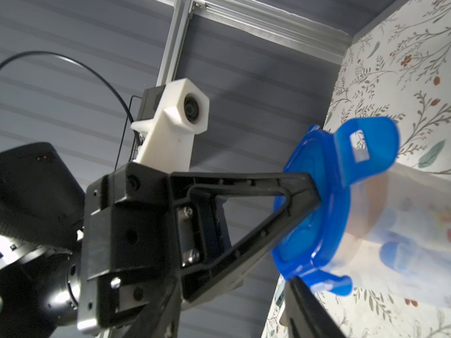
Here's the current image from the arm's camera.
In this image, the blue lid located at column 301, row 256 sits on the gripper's right.
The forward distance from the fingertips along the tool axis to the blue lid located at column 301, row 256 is 0.6 inches.
